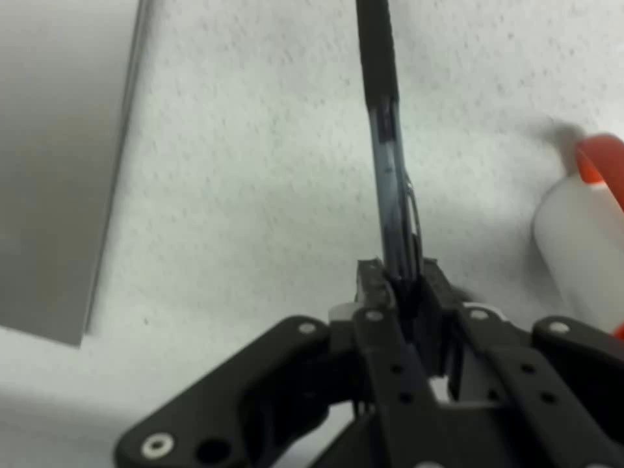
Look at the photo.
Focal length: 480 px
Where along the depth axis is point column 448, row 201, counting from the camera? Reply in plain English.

I'd estimate 29 centimeters.

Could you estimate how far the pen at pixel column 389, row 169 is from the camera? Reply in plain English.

Close to 15 centimeters.

